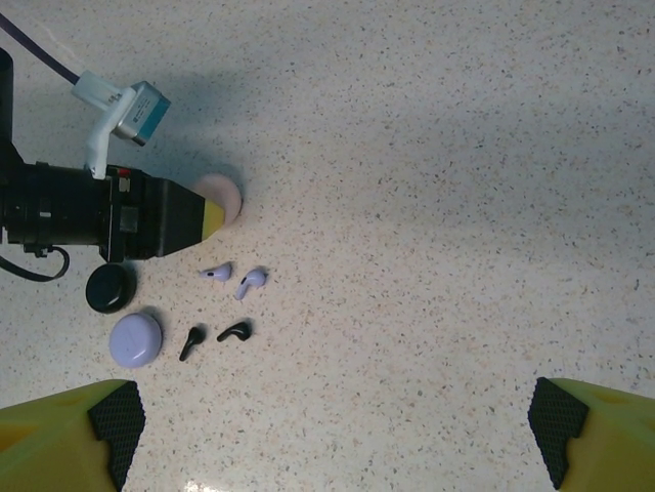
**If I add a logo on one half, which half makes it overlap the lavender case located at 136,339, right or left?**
left

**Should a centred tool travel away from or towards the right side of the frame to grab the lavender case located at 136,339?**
away from

